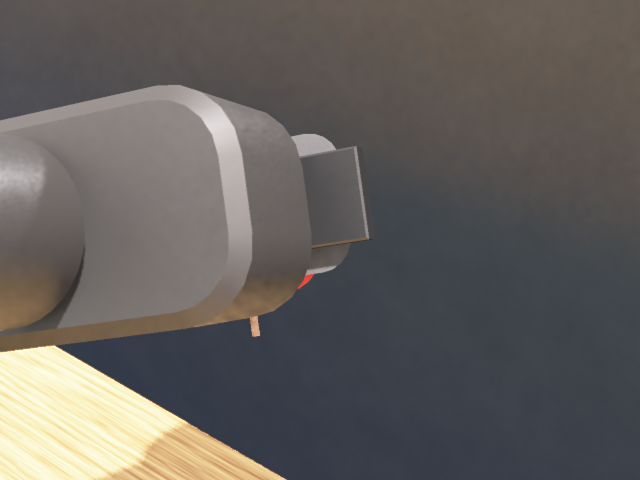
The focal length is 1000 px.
**Question:** The surface at (142, 158) and the surface at (260, 303): distance? Answer in millimetres. Roughly is fine. Answer in a sentence.
**Answer:** The direct distance between the surface at (142, 158) and the surface at (260, 303) works out to 41 millimetres.

**Question:** Could you work out the distance between the surface at (115, 422) and the surface at (34, 58)? Answer in millimetres. Roughly is fine. Answer in a sentence.
**Answer:** The direct distance between the surface at (115, 422) and the surface at (34, 58) works out to 470 millimetres.

**Question:** what depth is the surface at (260, 303) at
Answer in millimetres. Roughly is fine. Answer in a sentence.
**Answer:** The camera is separated from the surface at (260, 303) by 217 millimetres.

**Question:** Estimate the distance from the camera to the surface at (142, 158). Answer in millimetres. Roughly is fine. Answer in a sentence.
**Answer:** The scene depth at the surface at (142, 158) is 203 millimetres.

**Question:** Nearer to camera: the surface at (34, 58), or the surface at (434, 260)? Answer in a sentence.
**Answer:** Between the surface at (34, 58) and the surface at (434, 260), the one more in the foreground is the surface at (434, 260).

**Question:** The surface at (412, 194): less than 1000 millimetres from camera?
**Answer:** Yes

